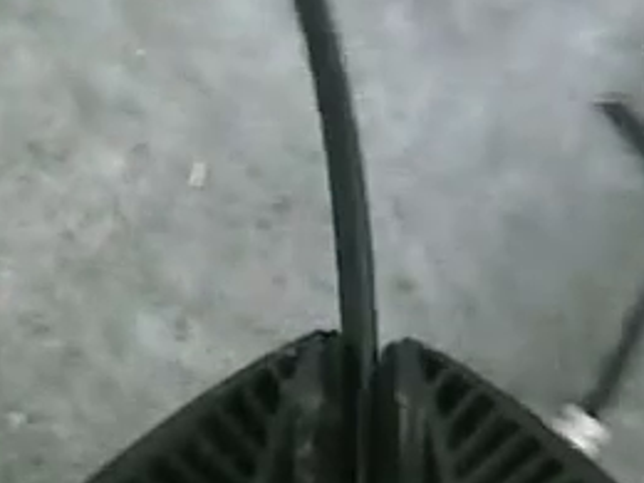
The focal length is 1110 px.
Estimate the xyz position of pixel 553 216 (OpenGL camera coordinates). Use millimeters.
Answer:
(48, 5, -227)

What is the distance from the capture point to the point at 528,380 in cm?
23.9

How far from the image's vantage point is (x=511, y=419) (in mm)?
112

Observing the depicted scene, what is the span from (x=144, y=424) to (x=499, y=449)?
131 millimetres

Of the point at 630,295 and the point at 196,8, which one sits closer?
the point at 196,8

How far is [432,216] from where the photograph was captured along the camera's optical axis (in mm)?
223

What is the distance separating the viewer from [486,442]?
111mm

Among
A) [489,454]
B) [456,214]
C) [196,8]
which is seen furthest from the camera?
[456,214]

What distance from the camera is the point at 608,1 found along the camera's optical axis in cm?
21.2

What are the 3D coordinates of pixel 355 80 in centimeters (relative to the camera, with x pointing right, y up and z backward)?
(0.6, 3.0, -21.1)

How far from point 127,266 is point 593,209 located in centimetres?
9.4

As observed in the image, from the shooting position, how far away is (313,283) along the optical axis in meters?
0.224

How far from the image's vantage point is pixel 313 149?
0.214 metres

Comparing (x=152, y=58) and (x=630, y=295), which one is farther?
(x=630, y=295)

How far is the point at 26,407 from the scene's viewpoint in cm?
22.3

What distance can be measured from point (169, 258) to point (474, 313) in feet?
0.207

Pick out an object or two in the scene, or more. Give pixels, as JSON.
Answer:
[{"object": "thin black cord", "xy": [338, 117]}]
